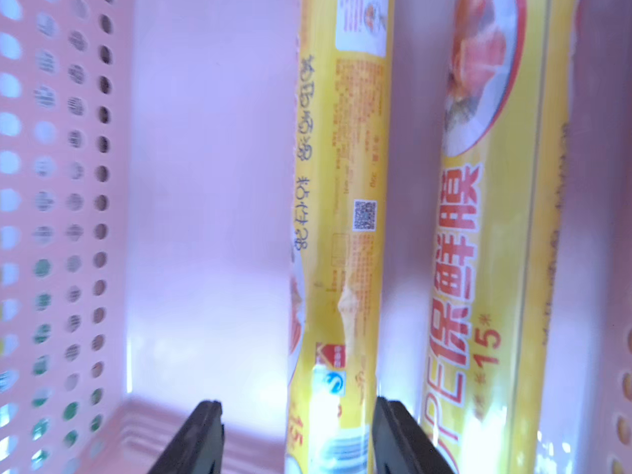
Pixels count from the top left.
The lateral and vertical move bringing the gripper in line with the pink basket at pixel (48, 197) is 5 inches left and 1 inch up.
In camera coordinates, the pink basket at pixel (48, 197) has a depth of 6 inches.
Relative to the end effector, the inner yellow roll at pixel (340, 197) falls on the right.
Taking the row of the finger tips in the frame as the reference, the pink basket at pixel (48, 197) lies above it.
